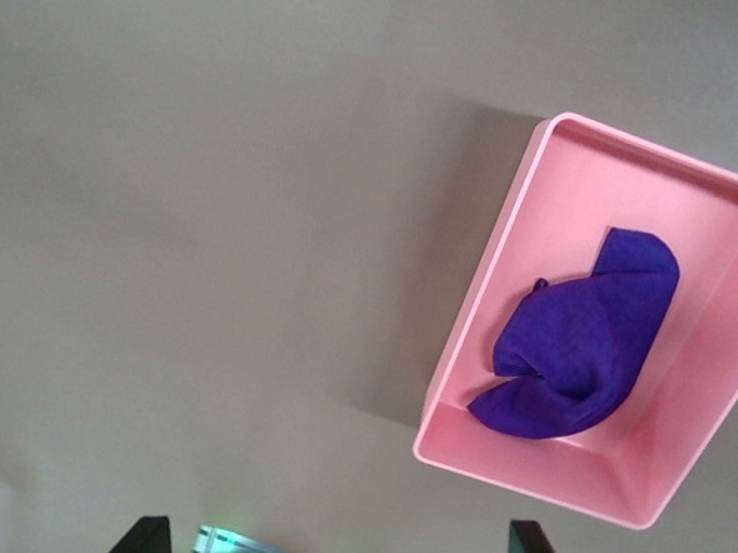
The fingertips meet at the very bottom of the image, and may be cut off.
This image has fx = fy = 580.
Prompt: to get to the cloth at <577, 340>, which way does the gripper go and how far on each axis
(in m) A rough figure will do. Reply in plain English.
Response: Along the gripper's own axes, the cloth at <577, 340> is offset from the fingertips by 0.20 m right, 0.00 m up and 0.37 m forward.

